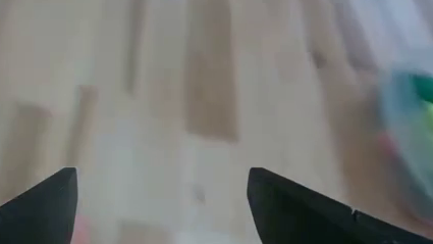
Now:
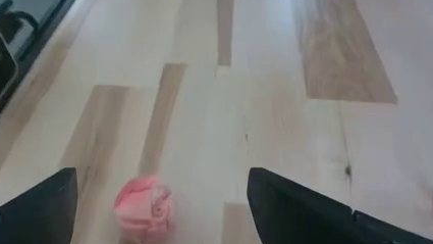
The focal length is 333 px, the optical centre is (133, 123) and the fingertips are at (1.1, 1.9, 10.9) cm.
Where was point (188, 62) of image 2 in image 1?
[97, 86]
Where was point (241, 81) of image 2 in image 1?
[141, 109]
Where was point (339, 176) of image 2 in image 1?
[195, 202]
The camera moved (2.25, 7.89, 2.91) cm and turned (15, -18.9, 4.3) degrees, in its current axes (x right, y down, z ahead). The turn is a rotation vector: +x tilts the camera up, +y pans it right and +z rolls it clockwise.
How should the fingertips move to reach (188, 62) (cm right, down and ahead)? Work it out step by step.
Match in image 1: (97, 86)
Lens distortion: small
Corrected for the turn = (97, 86) rotated by (-15, 18.9, -4.3) degrees = (210, 173)
Parallax in y = 173 − 62 = 111 px
Pixels from centre = 173 − 123 = 50 px
Depth = (focal length × move down − pixels from centre × move ahead) / parallax = (333 × 7.89 − 50 × 2.91) / 111 = (2627.37 − 145.5) / 111 = 2481.87 / 111 = 22.4 cm
Right of the camera = (x − centre x) × depth / focal length = (188 − 133) × 22.4 / 333 = 3.7 cm
Down from the camera = (y − centre y) × depth / focal length = (62 − 123) × 22.4 / 333 = -4.1 cm
From the fingertips = (right, down, depth) − fingertips = (3.7, -4.1, 22.4) − (1.1, 1.9, 10.9) = (2.6, -6.0, 11.5) cm
Is that point where the fingertips would close? no
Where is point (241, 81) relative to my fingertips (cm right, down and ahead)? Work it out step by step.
Match in image 1: (141, 109)
Lens distortion: small
Corrected for the turn = (141, 109) rotated by (-15, 18.9, -4.3) degrees = (261, 195)
Parallax in y = 195 − 81 = 114 px
Pixels from centre = 195 − 123 = 72 px
Depth = (focal length × move down − pixels from centre × move ahead) / parallax = (333 × 7.89 − 72 × 2.91) / 114 = (2627.37 − 209.52) / 114 = 2417.85 / 114 = 21.2 cm
Right of the camera = (x − centre x) × depth / focal length = (241 − 133) × 21.2 / 333 = 6.9 cm
Down from the camera = (y − centre y) × depth / focal length = (81 − 123) × 21.2 / 333 = -2.7 cm
From the fingertips = (right, down, depth) − fingertips = (6.9, -2.7, 21.2) − (1.1, 1.9, 10.9) = (5.8, -4.6, 10.3) cm
Is that point where the fingertips would close? no
